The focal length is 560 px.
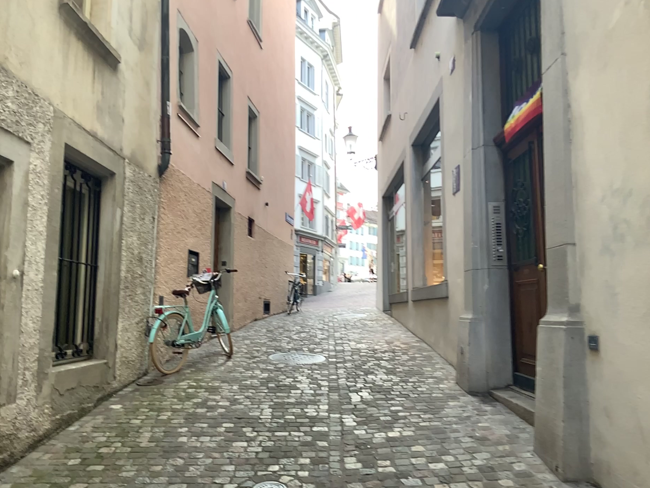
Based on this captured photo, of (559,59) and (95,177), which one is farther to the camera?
(95,177)

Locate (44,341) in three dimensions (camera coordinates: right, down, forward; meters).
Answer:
(-1.94, 0.67, 3.86)

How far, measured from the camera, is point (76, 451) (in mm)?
3648

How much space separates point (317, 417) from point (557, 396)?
1912mm

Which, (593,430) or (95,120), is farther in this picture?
(95,120)

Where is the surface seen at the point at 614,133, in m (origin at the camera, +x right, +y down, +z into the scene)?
(1.48, -0.57, 2.88)

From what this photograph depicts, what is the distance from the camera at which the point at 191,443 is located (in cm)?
383

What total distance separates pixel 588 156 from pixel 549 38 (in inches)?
39.4

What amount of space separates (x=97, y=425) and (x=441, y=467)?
2568 mm

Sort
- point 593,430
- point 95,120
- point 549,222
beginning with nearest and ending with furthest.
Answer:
point 593,430, point 549,222, point 95,120

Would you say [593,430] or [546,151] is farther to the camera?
[546,151]

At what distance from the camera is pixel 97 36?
15.3ft

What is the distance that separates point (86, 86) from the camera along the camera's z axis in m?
4.50

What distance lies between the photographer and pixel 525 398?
14.9 feet

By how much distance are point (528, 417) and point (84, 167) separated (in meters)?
4.03

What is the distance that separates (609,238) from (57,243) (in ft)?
12.0

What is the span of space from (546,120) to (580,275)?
1058mm

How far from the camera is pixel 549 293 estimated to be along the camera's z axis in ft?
11.6

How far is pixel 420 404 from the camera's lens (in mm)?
4695

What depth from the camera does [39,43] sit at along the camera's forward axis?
3745 mm

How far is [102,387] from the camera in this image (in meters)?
4.87

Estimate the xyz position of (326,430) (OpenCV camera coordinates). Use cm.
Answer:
(1, 136, 410)

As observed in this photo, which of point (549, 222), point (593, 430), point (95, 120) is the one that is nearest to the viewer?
point (593, 430)
